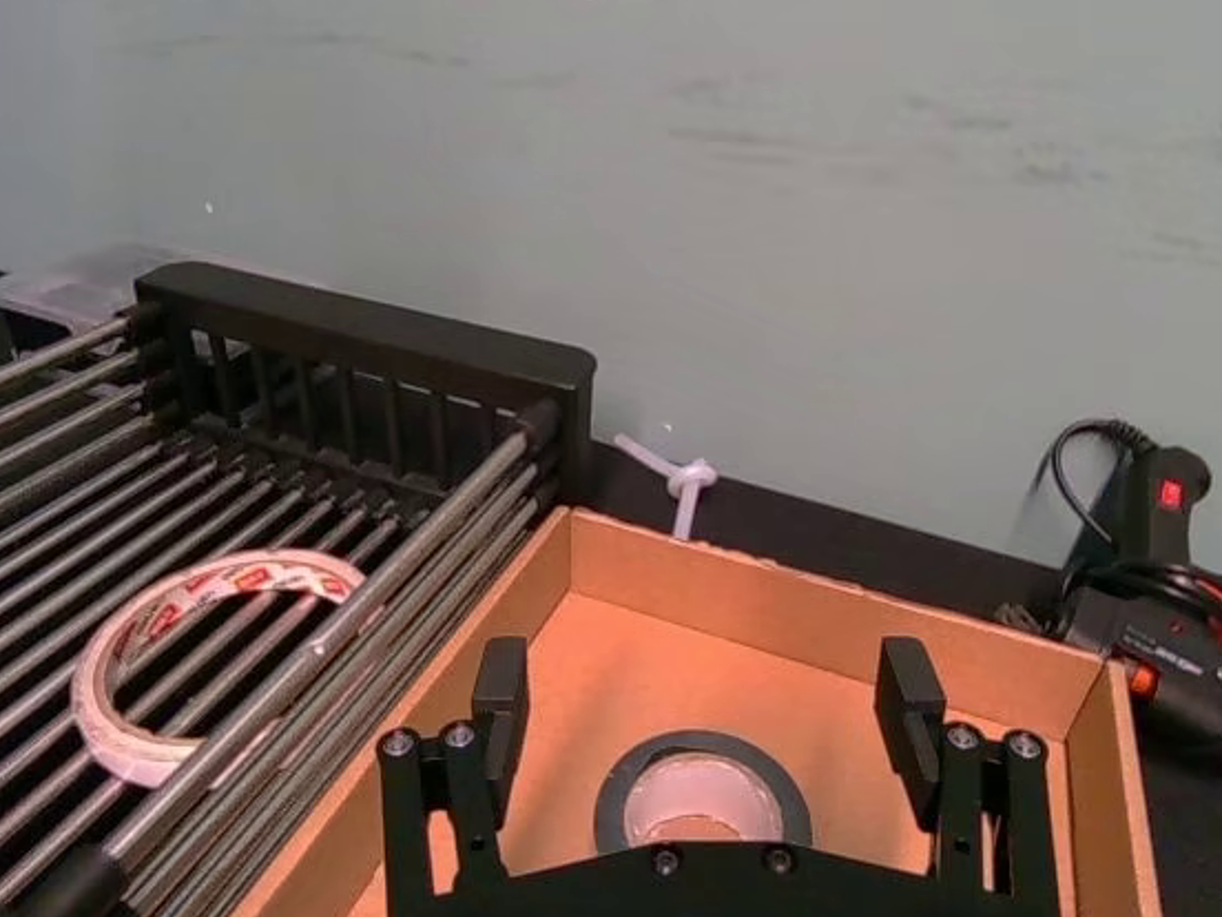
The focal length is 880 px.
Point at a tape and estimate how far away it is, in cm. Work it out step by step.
Pixel: (705, 782)
Edges: (600, 793), (794, 786)
Size in the image = √((794 - 600)² + (793 - 786)²) = 194 px
Physical size ≈ 5.6 cm
Distance = focal length · physical size / size in the image = 880 · 5.6 / 194 = 25.4 cm
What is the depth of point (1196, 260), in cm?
31.8
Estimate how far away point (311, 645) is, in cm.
21.6
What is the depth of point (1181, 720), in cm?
28.4
